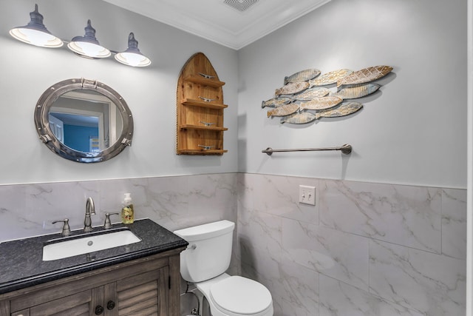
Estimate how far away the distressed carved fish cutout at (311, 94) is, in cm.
168.4
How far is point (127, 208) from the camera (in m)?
1.633
